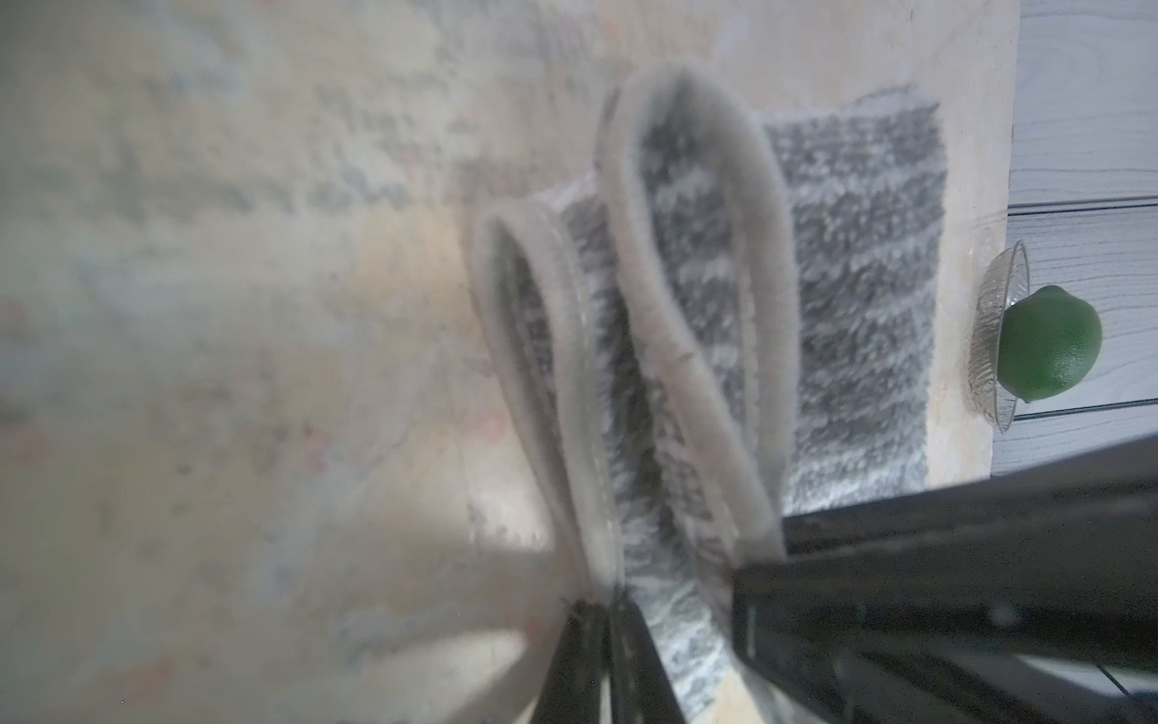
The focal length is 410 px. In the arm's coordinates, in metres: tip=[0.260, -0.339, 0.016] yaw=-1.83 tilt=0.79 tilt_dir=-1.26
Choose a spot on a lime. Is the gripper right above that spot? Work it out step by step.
Lime: pixel (1051, 327)
Going straight down, the gripper lands at: (586, 601)
Error right in the image ≈ 0.429 m
Error up in the image ≈ 0.063 m
Image right, in the arm's axes = (cos(yaw), sin(yaw)) = (cos(-1.83), sin(-1.83)) = (-0.256, -0.967)
Image up, in the arm's axes = (-sin(yaw), cos(yaw)) = (0.967, -0.256)
Move = error right × image right + error up × image up = 0.429 × (-0.256, -0.967) + 0.063 × (0.967, -0.256) = (-0.049, -0.431) m
Target = tip + move = (0.260, -0.339) + (-0.049, -0.431) = (0.211, -0.770) m
Length of the move = √((-0.049)² + (-0.431)²) = 0.434 m
Lined up (within 0.02 m)? 0.434 ≥ 0.02, so no
